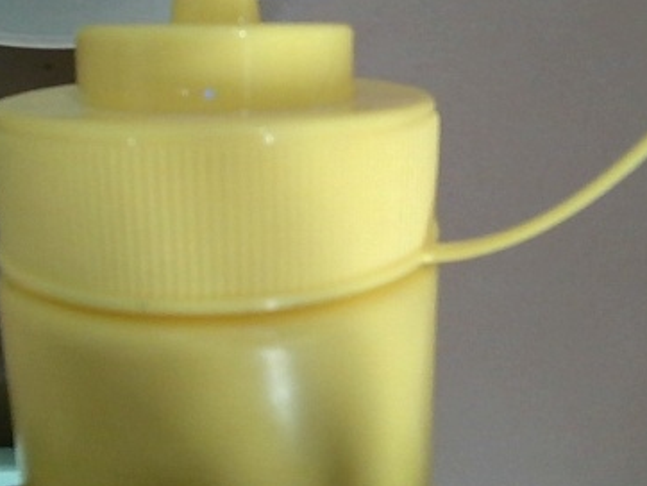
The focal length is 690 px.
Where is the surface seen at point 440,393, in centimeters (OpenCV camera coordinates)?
(5.0, 6.5, 30.5)

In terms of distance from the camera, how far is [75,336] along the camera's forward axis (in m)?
0.074

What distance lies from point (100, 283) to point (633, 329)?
0.314 meters

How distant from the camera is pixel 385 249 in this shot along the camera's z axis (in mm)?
85

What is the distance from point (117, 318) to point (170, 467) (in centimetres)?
1.9

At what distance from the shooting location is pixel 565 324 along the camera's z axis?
31.4cm

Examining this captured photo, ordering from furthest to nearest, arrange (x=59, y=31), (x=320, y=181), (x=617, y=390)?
(x=617, y=390), (x=59, y=31), (x=320, y=181)

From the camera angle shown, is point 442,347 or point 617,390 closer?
point 442,347

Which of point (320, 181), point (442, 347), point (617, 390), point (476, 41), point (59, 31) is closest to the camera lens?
point (320, 181)

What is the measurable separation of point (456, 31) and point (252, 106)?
16.9cm

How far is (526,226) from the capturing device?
27.4cm

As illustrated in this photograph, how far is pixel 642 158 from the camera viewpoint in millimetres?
277

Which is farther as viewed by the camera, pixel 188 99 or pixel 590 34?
pixel 590 34

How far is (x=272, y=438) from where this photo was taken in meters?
0.077

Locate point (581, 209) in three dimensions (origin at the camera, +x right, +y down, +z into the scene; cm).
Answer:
(10.5, -1.4, 28.4)

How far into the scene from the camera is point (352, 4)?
0.687 feet

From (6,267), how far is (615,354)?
12.45 inches

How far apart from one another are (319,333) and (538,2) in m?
0.195

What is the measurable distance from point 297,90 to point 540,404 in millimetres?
291

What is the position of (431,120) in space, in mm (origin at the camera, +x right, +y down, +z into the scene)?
(16, -19, 105)

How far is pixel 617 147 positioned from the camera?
0.905 ft

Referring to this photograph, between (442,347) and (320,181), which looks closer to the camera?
(320,181)

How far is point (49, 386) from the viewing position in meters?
0.078
